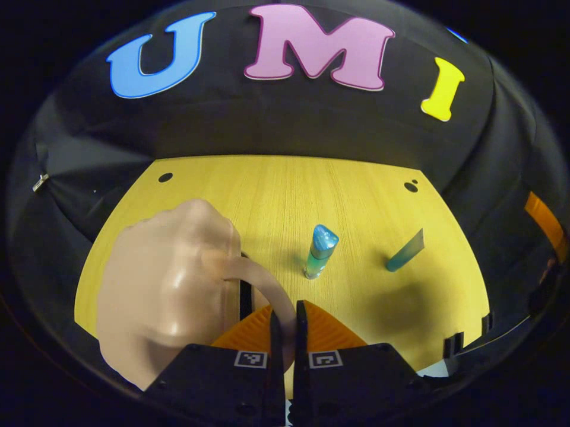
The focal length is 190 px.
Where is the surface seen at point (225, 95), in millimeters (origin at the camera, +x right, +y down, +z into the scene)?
(-161, -356, 400)

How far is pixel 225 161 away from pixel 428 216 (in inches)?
27.76

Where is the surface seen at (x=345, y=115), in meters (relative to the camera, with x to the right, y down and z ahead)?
(0.171, -0.323, 0.470)

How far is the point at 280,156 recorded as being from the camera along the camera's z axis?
652mm

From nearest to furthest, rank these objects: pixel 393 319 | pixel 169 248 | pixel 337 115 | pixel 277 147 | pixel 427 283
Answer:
1. pixel 169 248
2. pixel 393 319
3. pixel 427 283
4. pixel 337 115
5. pixel 277 147

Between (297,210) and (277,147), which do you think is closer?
(297,210)

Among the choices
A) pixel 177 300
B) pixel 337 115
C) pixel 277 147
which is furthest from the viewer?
pixel 277 147

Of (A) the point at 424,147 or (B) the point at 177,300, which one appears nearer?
(B) the point at 177,300

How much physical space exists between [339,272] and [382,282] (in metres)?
0.099

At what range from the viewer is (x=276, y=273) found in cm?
35.9

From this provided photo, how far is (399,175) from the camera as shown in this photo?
24.38 inches

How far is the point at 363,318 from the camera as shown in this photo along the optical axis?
0.940 ft

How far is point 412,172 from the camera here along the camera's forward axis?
2.113ft

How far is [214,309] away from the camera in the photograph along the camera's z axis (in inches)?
4.19

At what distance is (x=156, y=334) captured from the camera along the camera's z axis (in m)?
0.075

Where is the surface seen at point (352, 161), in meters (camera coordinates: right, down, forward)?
(0.242, -0.219, 0.647)

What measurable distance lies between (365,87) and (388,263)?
509mm

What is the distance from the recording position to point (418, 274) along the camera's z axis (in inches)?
13.59

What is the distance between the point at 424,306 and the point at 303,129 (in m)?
0.621

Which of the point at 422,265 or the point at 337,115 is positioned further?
the point at 337,115

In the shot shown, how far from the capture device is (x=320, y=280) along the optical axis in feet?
1.145

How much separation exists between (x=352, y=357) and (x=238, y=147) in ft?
2.125

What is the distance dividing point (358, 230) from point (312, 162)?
0.322 metres
